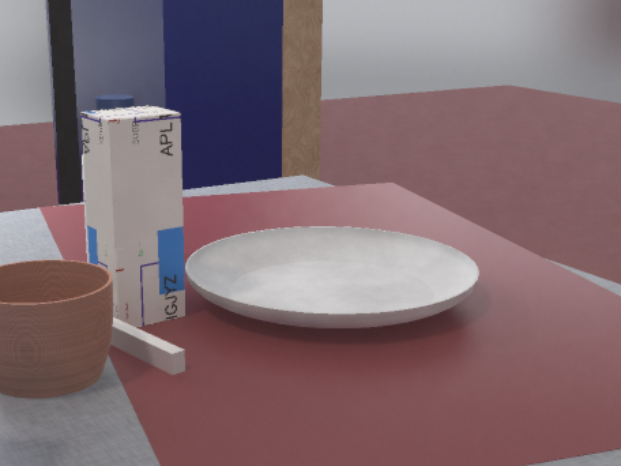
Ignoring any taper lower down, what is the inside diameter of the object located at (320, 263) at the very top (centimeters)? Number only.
23.0
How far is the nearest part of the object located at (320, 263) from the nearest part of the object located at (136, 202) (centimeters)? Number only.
0.8
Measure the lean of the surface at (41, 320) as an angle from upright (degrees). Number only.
1
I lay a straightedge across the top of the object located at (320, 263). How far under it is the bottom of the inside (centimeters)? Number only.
2.3
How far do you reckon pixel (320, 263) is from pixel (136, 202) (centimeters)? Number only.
22.2
